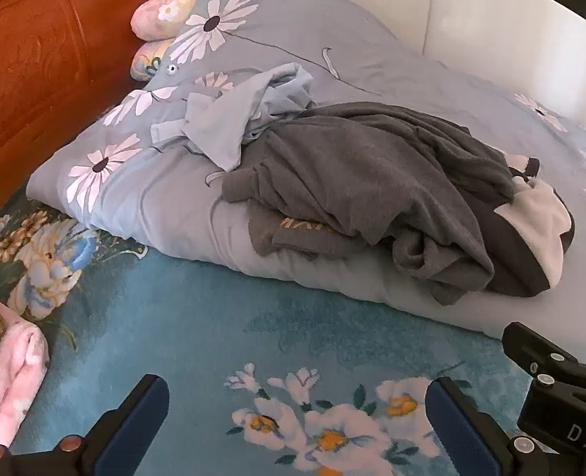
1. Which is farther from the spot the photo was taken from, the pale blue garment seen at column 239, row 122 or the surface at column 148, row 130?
surface at column 148, row 130
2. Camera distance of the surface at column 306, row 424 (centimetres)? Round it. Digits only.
25
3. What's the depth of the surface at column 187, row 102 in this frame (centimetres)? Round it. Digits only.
53
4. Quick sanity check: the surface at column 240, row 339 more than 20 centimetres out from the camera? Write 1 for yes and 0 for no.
1
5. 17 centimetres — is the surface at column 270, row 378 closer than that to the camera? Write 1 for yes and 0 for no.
0
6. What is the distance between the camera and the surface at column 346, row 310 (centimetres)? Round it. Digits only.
33
